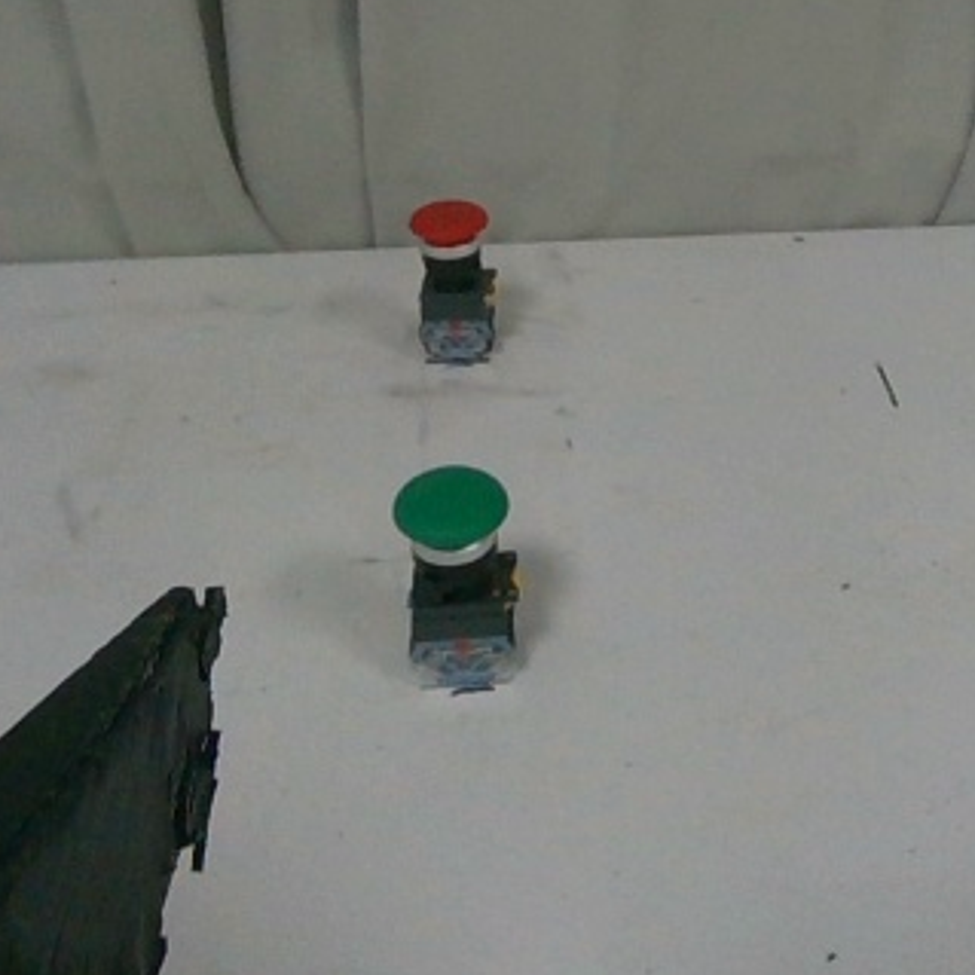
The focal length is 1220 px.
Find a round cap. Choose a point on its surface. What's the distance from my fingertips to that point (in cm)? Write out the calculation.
Where the fingertips would meet: at (657, 593), depth ≈ 10.0 cm
Round cap: at (453, 505), depth ≈ 40.1 cm
Forward = object depth − fingertip depth = 40.1 − 10.0 = 30.1 cm
Right of the fingertips ≈ -4.3 cm
Down from the fingertips ≈ 3.9 cm
Total distance = √(forward² + right² + down²) = √(30.1² + (-4.3)² + 3.9²) = 30.7 cm
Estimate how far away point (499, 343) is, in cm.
62.6
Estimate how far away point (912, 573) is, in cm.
47.8
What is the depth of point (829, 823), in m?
0.382
